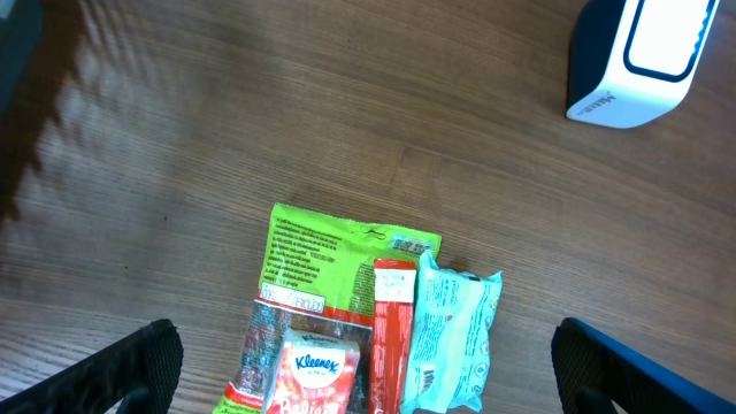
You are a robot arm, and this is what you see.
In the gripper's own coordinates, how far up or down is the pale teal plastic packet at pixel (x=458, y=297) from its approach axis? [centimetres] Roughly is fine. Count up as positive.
-12
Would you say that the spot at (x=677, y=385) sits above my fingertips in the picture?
no
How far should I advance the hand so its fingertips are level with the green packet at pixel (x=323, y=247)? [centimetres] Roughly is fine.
17
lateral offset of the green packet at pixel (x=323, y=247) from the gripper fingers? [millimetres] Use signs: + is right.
-34
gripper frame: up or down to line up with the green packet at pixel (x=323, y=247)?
down
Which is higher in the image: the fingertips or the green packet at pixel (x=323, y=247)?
the green packet at pixel (x=323, y=247)
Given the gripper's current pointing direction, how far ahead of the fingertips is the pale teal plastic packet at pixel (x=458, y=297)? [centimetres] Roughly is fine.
16
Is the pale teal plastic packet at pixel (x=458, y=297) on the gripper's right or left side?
right
